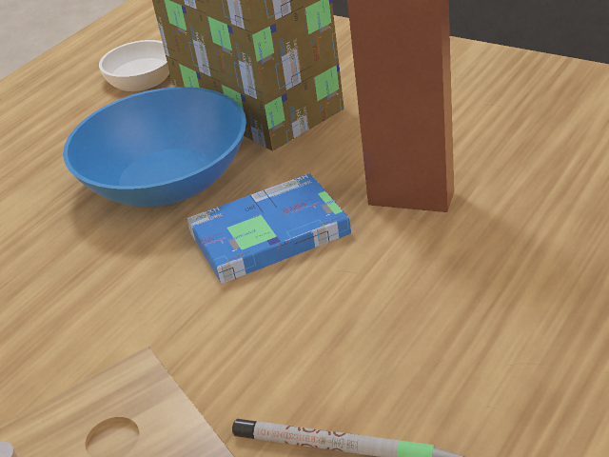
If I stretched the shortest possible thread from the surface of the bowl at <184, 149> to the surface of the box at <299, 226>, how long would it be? 1.6 cm
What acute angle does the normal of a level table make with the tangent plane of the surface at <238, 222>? 90°
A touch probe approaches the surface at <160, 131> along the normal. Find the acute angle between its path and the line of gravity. 45°
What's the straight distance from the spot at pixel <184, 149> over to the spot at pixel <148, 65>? 14.2 cm
